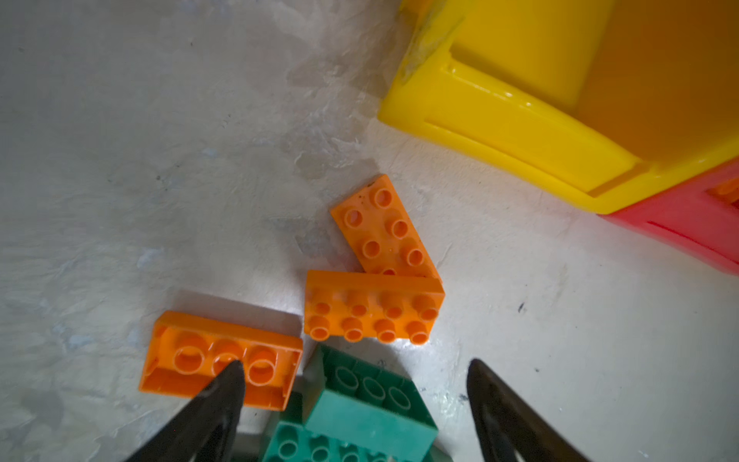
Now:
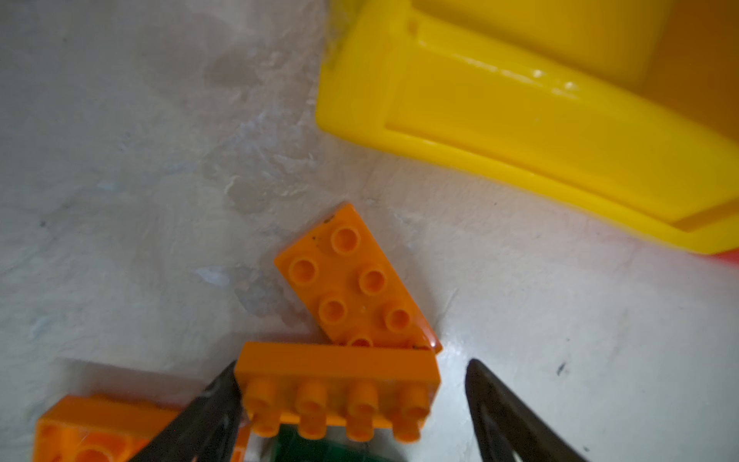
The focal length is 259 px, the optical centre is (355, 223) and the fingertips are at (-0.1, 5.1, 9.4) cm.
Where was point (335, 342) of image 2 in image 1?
[371, 272]
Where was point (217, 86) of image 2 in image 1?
[296, 85]
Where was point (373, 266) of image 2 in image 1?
[400, 218]
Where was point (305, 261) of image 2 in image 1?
[355, 211]
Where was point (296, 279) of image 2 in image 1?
[349, 224]
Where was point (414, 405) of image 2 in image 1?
[428, 308]
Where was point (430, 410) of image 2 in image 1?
[437, 315]
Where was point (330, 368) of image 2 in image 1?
[371, 285]
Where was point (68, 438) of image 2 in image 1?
[166, 342]
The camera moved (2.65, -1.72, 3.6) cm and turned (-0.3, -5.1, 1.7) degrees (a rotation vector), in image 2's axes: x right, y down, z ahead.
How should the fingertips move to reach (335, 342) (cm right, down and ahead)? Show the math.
In image 1: (371, 272)
Lens distortion: small
Corrected for the turn = (371, 272) rotated by (0.3, 5.1, -1.7) degrees = (396, 270)
Disparity in y = 270 − 342 = -72 px
Pixels from centre = 270 − 223 = 47 px
Depth = (focal length × move down − pixels from centre × move ahead) / disparity = (259 × (-1.72) − 47 × 3.6) / (-72) = (-445.48 − 169.2) / (-72) = -614.68 / (-72) = 8.5 cm
Right of the camera ≈ -0.7 cm
Down from the camera ≈ 3.7 cm
From the fingertips = (right, down, depth) − fingertips = (-0.7, 3.7, 8.5) − (-0.1, 5.1, 9.4) = (-0.6, -1.4, -0.9) cm
Is that point where the fingertips would close? maybe
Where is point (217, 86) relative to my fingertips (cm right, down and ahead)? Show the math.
In image 1: (296, 85)
Lens distortion: small
Corrected for the turn = (296, 85) rotated by (0.3, 5.1, -1.7) degrees = (316, 87)
Disparity in x = 316 − 217 = 99 px
Pixels from centre = 316 − 355 = -39 px
Depth = (focal length × move right − pixels from centre × move ahead) / disparity = (259 × 2.65 − (-39) × 3.6) / 99 = (686.35 − (-140.4)) / 99 = 826.75 / 99 = 8.4 cm
Right of the camera ≈ -4.4 cm
Down from the camera ≈ -4.1 cm
From the fingertips = (right, down, depth) − fingertips = (-4.4, -4.1, 8.4) − (-0.1, 5.1, 9.4) = (-4.3, -9.2, -1.0) cm
Is that point where the fingertips would close? no
